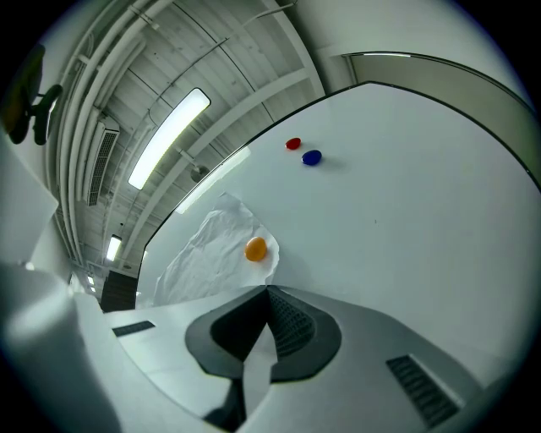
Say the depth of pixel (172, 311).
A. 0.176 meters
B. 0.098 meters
A
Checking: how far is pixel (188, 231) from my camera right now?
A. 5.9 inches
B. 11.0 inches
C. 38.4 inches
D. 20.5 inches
B
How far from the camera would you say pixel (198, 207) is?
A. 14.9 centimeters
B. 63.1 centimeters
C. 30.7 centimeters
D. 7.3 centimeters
C
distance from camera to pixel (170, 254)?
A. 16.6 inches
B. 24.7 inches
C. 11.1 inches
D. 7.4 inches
C
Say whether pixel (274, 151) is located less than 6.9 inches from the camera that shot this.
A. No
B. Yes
A
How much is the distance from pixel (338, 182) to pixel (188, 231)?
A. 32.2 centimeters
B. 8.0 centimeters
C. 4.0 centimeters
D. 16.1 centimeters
A
